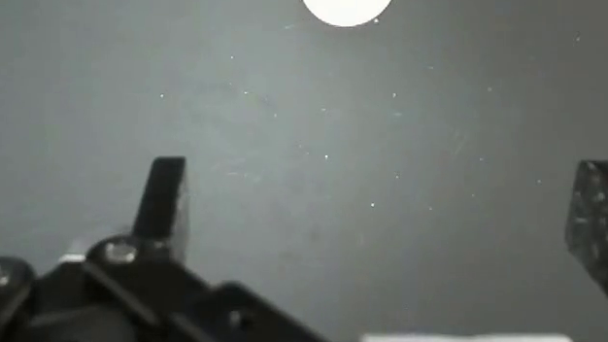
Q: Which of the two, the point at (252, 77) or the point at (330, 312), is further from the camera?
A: point at (330, 312)
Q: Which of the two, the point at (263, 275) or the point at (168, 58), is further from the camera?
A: point at (263, 275)
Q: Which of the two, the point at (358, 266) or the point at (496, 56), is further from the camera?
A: point at (358, 266)
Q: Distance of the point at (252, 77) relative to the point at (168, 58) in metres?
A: 0.06
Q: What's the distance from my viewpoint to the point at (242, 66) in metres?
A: 0.53
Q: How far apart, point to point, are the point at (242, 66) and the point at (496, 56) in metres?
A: 0.19
